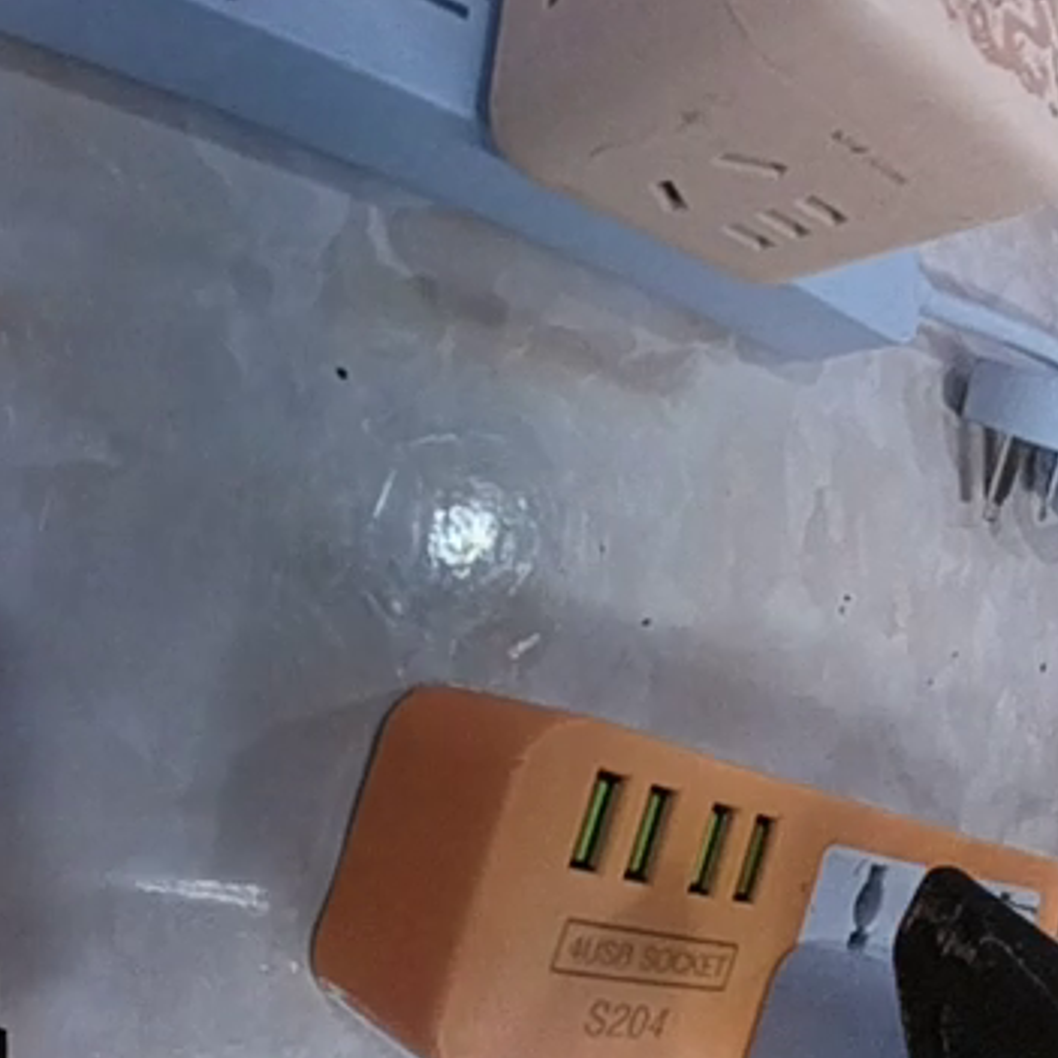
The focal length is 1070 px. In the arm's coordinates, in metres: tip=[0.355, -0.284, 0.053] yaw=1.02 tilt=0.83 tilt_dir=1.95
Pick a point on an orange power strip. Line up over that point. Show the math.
Orange power strip: at (568, 905)
Spot straight below the gripper: (252, 863)
Gap right in the image ≈ 0.028 m
Gap up in the image ≈ -0.003 m
Image right, in the arm's axes = (cos(yaw), sin(yaw)) = (cos(1.02), sin(1.02)) = (0.523, 0.852)
Image up, in the arm's axes = (-sin(yaw), cos(yaw)) = (-0.852, 0.523)
Move = gap right · image right + gap up · image up = 0.028 · (0.523, 0.852) + (-0.003) · (-0.852, 0.523) = (0.017, 0.022) m
Goal = tip + move = (0.355, -0.284) + (0.017, 0.022) = (0.372, -0.262) m
Length of the move = √(0.017² + 0.022²) = 0.028 m
Lined up before moving (within 0.02 m)? 0.028 ≥ 0.02, so no
